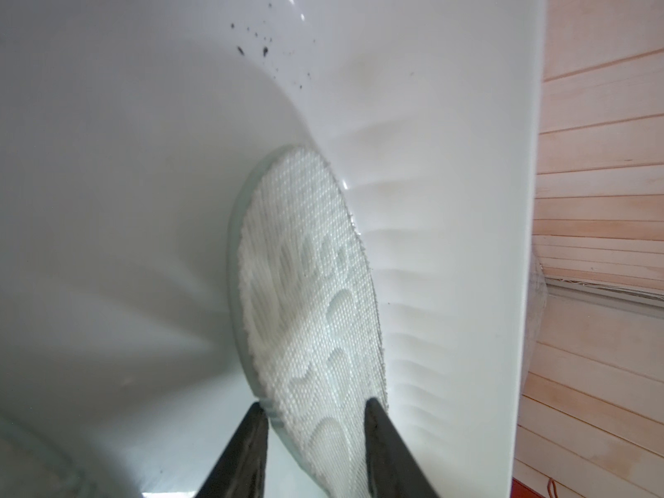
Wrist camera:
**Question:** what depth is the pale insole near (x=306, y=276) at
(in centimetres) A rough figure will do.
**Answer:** approx. 11 cm

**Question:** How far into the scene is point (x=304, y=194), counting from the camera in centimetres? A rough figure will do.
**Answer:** approx. 11 cm

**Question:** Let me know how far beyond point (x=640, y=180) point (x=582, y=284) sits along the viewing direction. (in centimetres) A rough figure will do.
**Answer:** approx. 34 cm

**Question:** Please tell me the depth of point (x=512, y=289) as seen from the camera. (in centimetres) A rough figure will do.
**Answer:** approx. 11 cm

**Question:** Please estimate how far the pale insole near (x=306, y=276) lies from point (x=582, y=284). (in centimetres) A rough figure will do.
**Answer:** approx. 80 cm

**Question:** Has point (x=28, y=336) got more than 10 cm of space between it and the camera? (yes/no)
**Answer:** no

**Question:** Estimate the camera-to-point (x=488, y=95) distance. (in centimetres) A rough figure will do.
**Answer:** approx. 8 cm

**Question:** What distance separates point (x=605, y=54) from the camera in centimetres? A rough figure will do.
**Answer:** approx. 21 cm

